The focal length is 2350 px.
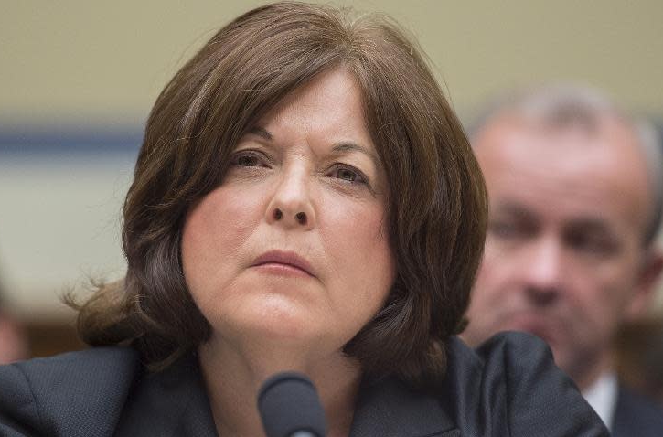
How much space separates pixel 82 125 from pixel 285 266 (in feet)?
25.4

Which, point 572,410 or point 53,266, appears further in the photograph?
point 53,266

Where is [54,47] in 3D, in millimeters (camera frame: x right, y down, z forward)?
(-1331, -824, 11293)

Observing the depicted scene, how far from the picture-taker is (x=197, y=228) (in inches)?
156

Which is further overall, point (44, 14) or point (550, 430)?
point (44, 14)

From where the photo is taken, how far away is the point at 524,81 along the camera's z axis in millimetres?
11340

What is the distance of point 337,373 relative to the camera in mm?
4168

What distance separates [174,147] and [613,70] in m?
7.60

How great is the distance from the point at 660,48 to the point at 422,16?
119cm

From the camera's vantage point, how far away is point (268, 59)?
393 cm

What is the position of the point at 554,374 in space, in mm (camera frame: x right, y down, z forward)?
(398, 278, 4186)

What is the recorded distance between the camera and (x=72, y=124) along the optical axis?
11.4m

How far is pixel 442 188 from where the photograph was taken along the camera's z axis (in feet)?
13.6

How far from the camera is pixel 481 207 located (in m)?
4.29

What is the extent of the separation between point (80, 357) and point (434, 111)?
752 mm

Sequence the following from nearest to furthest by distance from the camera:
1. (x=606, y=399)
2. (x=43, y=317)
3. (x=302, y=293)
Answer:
1. (x=302, y=293)
2. (x=606, y=399)
3. (x=43, y=317)

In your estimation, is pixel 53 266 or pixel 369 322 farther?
pixel 53 266

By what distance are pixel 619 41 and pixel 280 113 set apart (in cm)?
766

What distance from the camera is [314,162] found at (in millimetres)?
3887

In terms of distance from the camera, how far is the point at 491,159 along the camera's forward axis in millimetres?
6561

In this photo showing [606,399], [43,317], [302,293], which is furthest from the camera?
[43,317]

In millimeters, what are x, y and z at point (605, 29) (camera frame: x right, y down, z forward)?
(1323, -910, 11323)

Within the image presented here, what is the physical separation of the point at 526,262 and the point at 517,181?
0.34m
